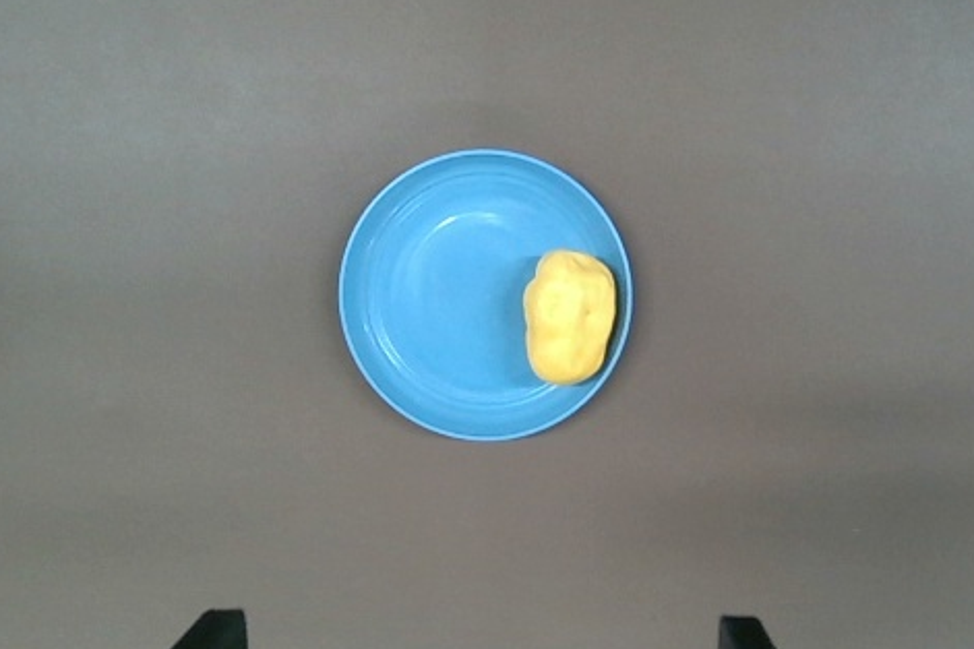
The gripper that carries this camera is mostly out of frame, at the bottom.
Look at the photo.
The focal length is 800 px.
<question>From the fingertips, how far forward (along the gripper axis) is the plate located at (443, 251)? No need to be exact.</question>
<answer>41 cm</answer>
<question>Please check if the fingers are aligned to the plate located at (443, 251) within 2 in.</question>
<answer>No</answer>
